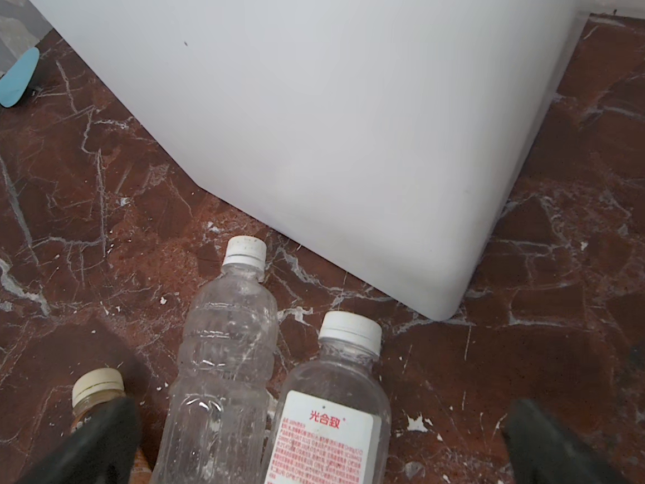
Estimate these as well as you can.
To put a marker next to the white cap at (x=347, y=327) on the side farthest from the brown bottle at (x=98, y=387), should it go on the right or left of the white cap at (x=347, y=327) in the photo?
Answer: Right.
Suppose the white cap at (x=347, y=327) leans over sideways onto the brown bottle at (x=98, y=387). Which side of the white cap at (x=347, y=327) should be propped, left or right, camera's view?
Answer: Left.
